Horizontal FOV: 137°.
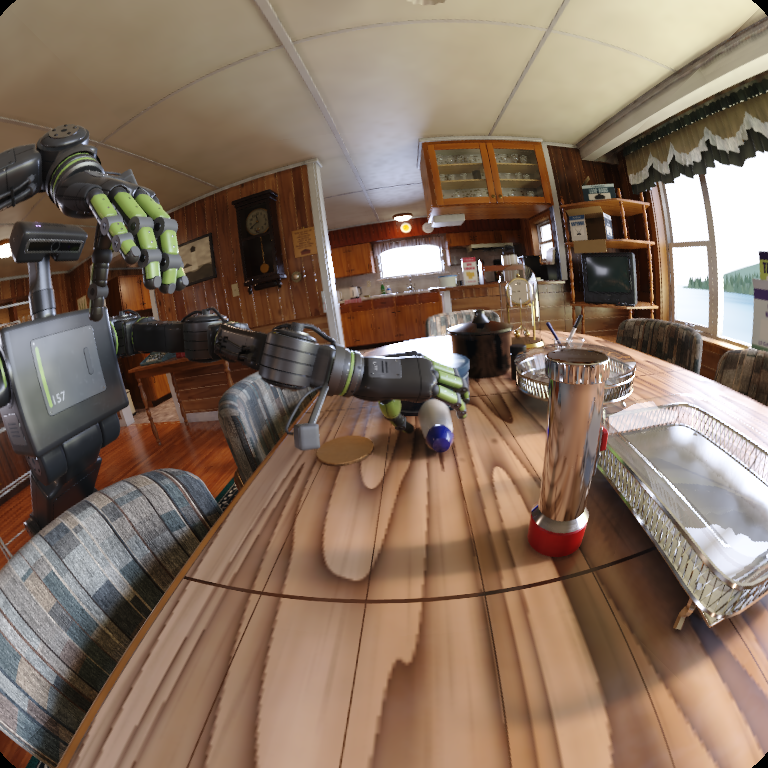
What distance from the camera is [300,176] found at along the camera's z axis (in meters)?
2.26

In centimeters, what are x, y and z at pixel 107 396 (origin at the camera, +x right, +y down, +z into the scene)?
(-59.1, 2.7, 50.6)

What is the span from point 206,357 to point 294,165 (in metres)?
2.51

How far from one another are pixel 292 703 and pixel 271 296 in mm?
2793

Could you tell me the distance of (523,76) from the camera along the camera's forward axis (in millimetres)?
1096

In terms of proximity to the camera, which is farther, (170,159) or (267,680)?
(170,159)

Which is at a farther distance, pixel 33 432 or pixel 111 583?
pixel 33 432

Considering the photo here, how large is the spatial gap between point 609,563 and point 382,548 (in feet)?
0.69

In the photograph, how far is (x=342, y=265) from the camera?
5.36m

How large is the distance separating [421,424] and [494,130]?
262.0 cm

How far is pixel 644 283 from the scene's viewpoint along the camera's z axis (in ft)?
6.91

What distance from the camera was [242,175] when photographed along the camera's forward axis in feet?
7.13

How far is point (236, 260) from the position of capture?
250.6 centimetres

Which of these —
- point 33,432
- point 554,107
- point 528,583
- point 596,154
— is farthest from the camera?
point 596,154

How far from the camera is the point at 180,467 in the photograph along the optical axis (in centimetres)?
203.6

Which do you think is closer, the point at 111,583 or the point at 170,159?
the point at 111,583

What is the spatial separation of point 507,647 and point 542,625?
31mm

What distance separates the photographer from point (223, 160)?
5.899 ft

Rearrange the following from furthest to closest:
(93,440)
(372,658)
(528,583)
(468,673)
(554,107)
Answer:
(554,107)
(93,440)
(528,583)
(372,658)
(468,673)

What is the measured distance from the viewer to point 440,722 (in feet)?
0.36

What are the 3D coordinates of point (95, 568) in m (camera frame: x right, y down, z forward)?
(-0.330, 0.211, 0.216)

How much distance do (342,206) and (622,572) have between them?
177.98 inches

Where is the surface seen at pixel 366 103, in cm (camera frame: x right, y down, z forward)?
(-10.8, -173.9, 145.1)
